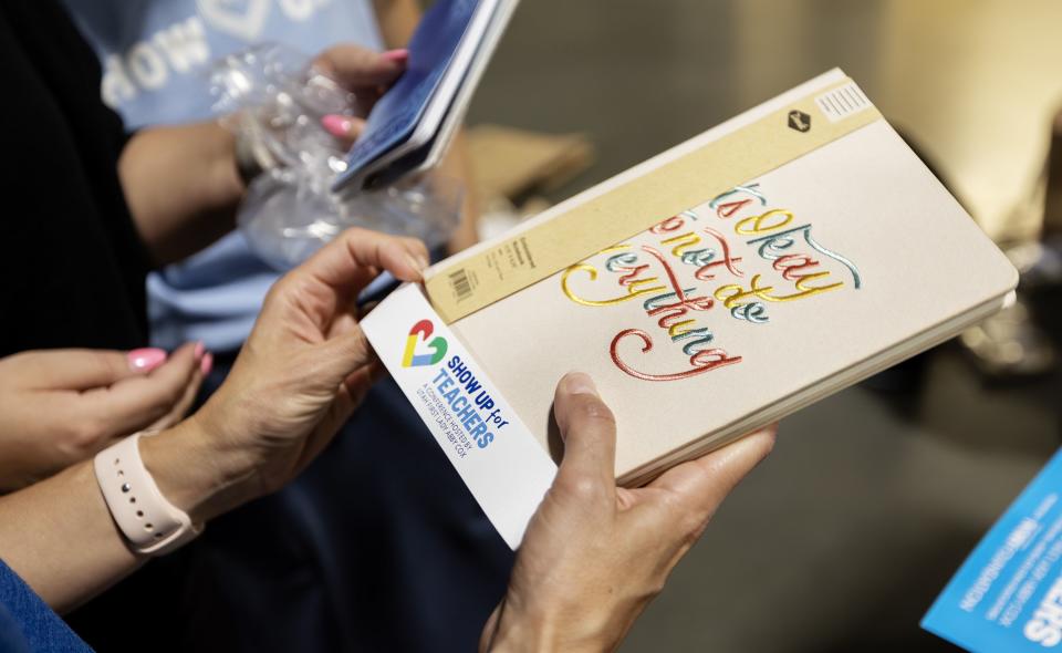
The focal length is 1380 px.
Q1. Need to know if the clear plastic bag at pixel 312,162 is further from the camera than the spot at 673,539.
A) No
B) Yes
A1. B)

Q2. Checking: how far is the spot at 888,221 from my camera right now?
A) 115.3 cm
B) 74.1 cm
C) 47.7 cm
D) 30.7 cm
A2. C)

Q3. More than 40 cm between the camera and the spot at 413,371?
A) No
B) Yes
A3. B)

Q4. Looking at this photo, what's the depth of the spot at 10,540?
A) 108.0 cm
B) 50.3 cm
A4. B)

